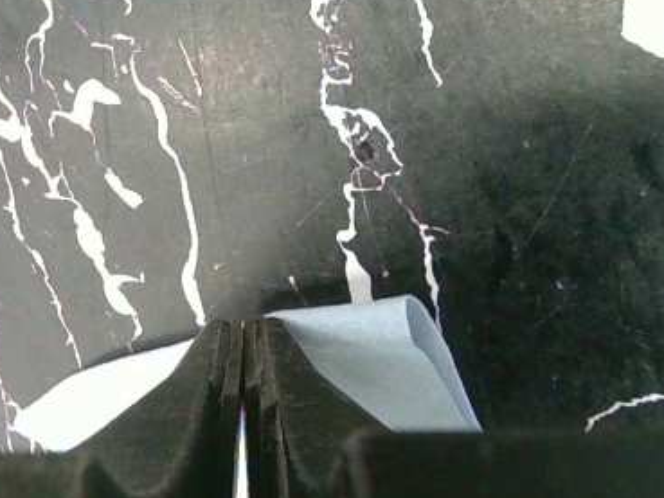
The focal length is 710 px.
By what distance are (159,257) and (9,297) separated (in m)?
0.06

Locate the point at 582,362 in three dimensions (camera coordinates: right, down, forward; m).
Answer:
(0.042, 0.019, 0.123)

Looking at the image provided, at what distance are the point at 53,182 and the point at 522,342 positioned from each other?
4.48 inches

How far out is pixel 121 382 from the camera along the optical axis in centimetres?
18.0

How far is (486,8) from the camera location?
0.11 m

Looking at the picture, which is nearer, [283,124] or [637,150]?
[637,150]

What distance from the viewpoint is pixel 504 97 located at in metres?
0.11

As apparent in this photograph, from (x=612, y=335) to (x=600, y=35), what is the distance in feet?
0.16

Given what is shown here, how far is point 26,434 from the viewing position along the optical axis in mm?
211

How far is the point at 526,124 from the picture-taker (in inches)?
4.41

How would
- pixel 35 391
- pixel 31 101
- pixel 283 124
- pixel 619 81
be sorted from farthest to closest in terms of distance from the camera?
pixel 35 391 > pixel 31 101 > pixel 283 124 > pixel 619 81

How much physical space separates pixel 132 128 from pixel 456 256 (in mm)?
74

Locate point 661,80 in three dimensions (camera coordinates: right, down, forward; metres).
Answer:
(0.045, -0.023, 0.102)

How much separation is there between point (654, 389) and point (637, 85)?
0.161ft

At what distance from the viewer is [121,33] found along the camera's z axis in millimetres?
141

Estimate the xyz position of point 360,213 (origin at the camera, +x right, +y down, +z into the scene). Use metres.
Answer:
(0.005, -0.007, 0.131)

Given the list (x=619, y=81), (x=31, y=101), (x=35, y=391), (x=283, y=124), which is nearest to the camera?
(x=619, y=81)

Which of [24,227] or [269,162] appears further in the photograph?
[24,227]

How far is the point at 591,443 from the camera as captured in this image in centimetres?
4.0

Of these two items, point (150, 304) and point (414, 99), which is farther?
point (150, 304)

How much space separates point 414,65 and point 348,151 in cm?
2.0

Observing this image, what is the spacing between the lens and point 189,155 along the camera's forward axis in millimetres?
145

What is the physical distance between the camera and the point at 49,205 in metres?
0.17
